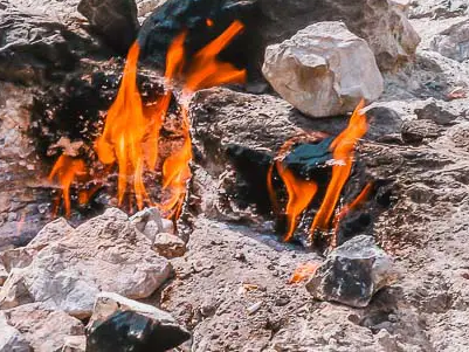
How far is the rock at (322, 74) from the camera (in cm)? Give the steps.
Endpoints: (273, 89), (369, 44)
Actual size ≈ 22.0 cm
Size in pixels = √((369 − 273)² + (89 − 44)²) = 106 px
Focal length ≈ 2660 px
Distance from the camera = focal length × actual size ÷ size in pixels = 2660 × 22.0 ÷ 106 = 552.1 cm
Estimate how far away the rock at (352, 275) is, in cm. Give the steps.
Endpoints: (314, 298), (375, 241)
Actual size ≈ 14.4 cm
Size in pixels = √((375 − 314)² + (298 − 241)²) = 83 px
Distance from the camera = focal length × actual size ÷ size in pixels = 2660 × 14.4 ÷ 83 = 461.5 cm
